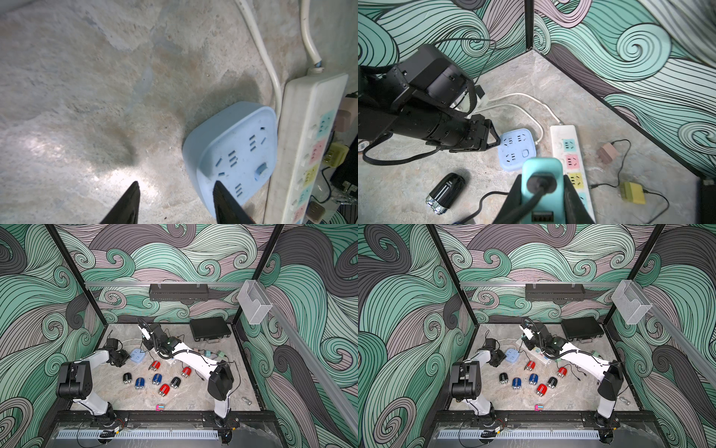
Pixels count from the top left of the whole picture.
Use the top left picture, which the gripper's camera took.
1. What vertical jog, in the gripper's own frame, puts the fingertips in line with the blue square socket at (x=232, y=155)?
0.012 m up.
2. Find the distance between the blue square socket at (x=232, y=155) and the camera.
0.105 m.
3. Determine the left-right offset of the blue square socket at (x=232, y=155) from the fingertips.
0.047 m right.
